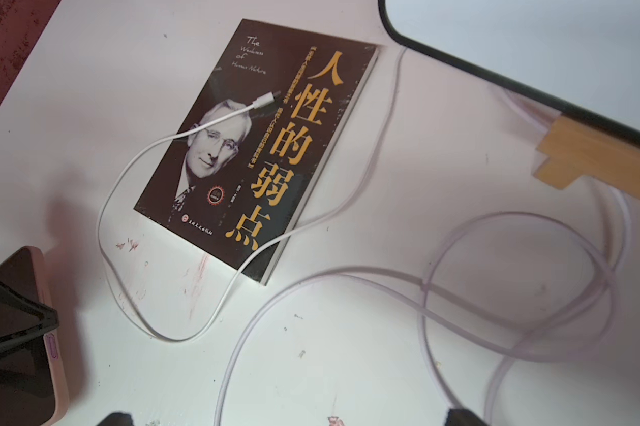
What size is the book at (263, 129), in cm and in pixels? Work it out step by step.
Real size ≈ 20.5 cm
Opposite edges: (197, 246), (318, 33)
Size in the image = √((318 - 197)² + (246 - 33)²) = 245 px
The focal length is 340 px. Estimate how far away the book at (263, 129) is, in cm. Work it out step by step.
Depth = focal length · real size / size in the image = 340 · 20.5 / 245 = 28.4 cm
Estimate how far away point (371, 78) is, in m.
0.292
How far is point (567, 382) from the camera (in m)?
0.197
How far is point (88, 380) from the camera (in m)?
0.295
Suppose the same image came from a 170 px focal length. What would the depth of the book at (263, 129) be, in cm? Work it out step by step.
Depth = focal length · real size / size in the image = 170 · 20.5 / 245 = 14.2 cm
